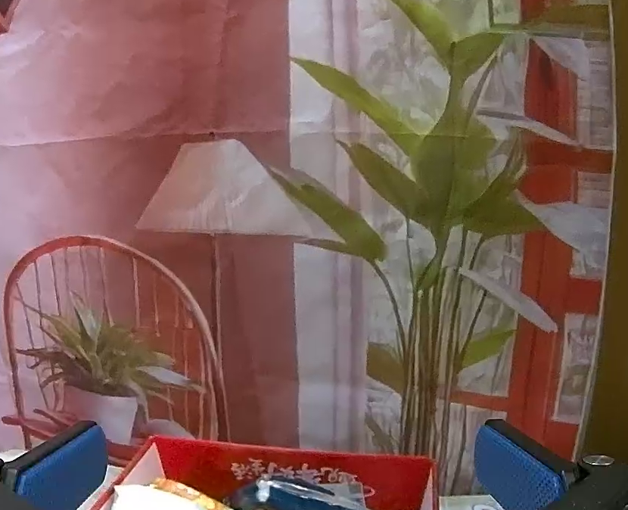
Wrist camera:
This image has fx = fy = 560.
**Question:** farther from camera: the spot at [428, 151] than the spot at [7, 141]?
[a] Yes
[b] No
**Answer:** [b] No

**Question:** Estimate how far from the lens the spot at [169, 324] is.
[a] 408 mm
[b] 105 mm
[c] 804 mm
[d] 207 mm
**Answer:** [c] 804 mm

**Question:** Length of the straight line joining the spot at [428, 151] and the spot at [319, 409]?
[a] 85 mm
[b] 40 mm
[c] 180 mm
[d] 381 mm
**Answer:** [d] 381 mm

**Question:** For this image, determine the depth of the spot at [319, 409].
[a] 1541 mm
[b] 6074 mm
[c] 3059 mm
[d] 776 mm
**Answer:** [d] 776 mm

